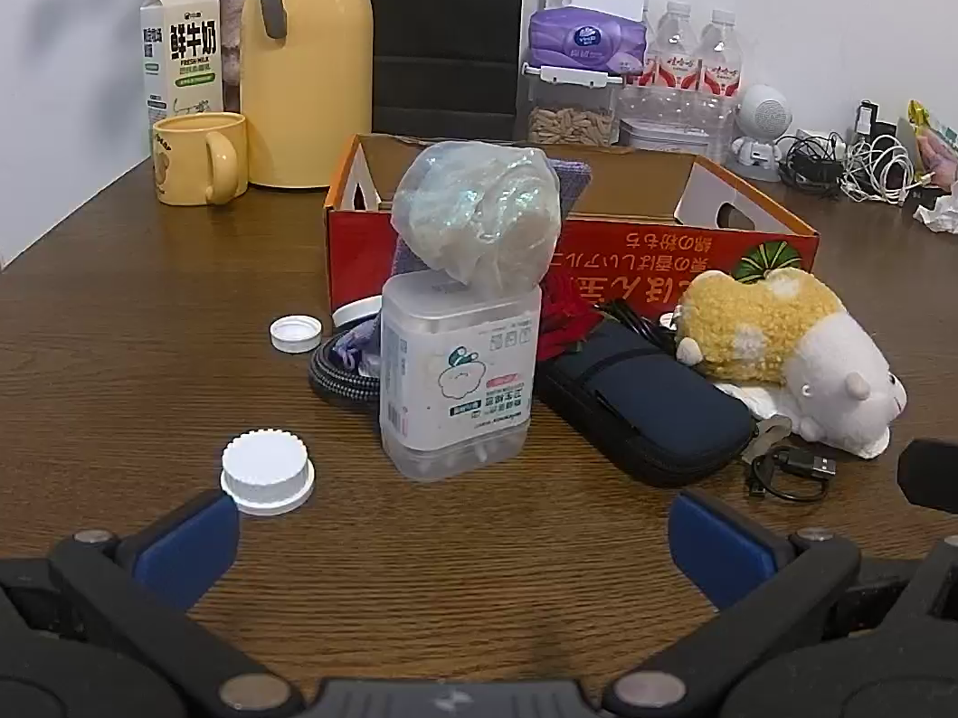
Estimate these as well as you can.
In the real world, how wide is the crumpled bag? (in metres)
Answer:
0.066 m
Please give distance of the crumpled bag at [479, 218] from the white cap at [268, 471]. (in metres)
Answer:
0.132 m
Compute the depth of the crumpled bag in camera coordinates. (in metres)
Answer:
0.236 m
